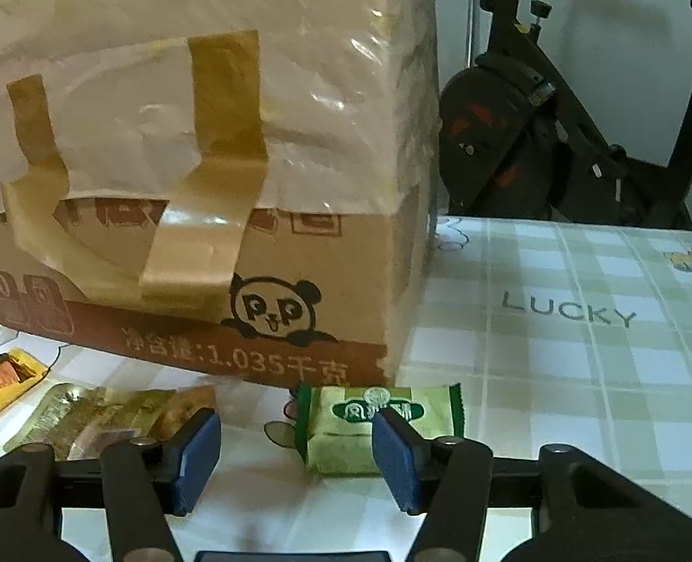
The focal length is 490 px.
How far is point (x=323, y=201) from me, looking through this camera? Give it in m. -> Around 0.184 metres.
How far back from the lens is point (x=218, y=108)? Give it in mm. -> Around 175 millimetres.
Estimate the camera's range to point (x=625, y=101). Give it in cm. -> Around 112.2 centimetres.
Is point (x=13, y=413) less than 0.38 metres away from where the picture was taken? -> Yep.
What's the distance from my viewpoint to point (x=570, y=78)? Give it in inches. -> Around 49.7 inches.
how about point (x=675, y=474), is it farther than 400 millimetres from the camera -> Nope.
